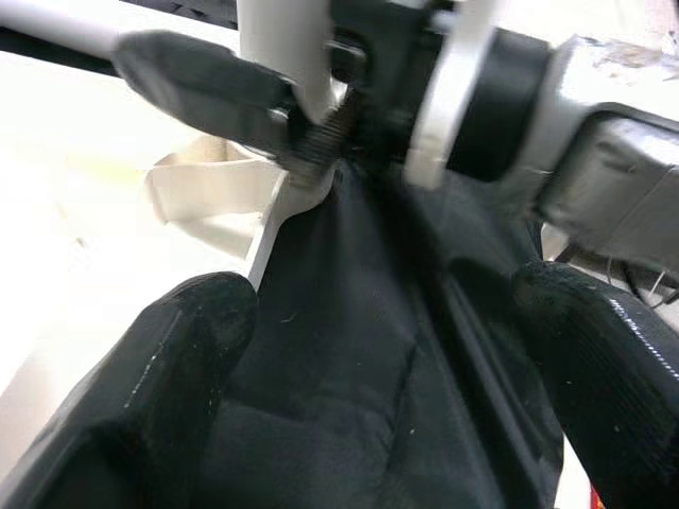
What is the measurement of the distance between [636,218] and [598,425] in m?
0.07

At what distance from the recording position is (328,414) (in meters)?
0.16

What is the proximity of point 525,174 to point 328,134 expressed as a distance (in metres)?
0.06

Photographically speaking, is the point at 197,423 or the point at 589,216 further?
the point at 589,216

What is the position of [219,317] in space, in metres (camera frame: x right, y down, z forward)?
(-0.023, 0.012, 0.080)

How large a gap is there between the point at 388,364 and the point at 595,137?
110mm

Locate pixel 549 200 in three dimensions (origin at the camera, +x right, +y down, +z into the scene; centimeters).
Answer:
(5.8, -1.5, 12.2)

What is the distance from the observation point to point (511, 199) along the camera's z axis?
13.0 cm

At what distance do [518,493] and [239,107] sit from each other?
0.16m

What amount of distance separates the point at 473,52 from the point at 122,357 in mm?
101

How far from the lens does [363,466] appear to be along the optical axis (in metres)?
0.15

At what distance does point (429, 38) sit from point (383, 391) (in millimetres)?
123

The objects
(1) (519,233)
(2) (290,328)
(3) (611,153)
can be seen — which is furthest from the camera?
(1) (519,233)

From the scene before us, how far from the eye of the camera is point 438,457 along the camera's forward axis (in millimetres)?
156

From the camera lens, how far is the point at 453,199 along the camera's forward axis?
0.777ft

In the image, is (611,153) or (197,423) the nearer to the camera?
(197,423)

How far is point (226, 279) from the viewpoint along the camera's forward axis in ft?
0.30

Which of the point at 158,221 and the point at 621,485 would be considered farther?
the point at 158,221

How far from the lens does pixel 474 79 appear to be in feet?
0.35

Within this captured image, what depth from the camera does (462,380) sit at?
0.573 ft

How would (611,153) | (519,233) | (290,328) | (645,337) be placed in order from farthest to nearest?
1. (519,233)
2. (290,328)
3. (611,153)
4. (645,337)

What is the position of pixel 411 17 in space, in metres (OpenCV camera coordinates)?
(0.018, -0.061, 0.112)

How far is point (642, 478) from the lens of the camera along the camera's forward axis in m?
0.06
